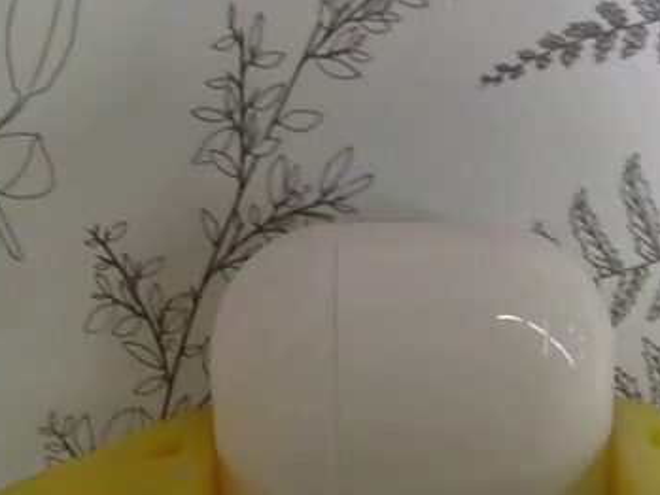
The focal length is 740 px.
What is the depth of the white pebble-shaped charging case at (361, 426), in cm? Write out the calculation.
True span ≈ 4.1 cm
Edge pixels: (216, 426), (609, 426)
Span in the image = 609 − 216 = 393 px
Depth = focal length × true span ÷ span in the image = 740 × 4.1 ÷ 393 = 7.7 cm
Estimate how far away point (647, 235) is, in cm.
9.5
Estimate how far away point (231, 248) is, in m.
0.10
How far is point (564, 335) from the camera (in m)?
0.07
